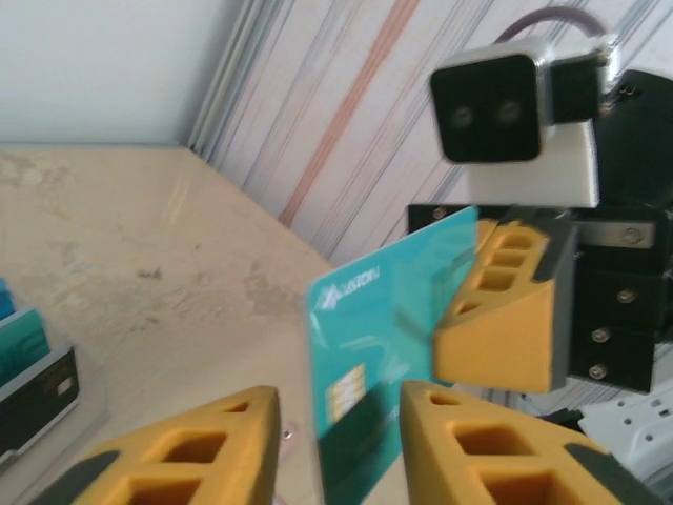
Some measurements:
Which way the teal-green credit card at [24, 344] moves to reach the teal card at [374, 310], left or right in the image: right.
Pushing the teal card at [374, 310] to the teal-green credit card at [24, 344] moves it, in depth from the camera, farther
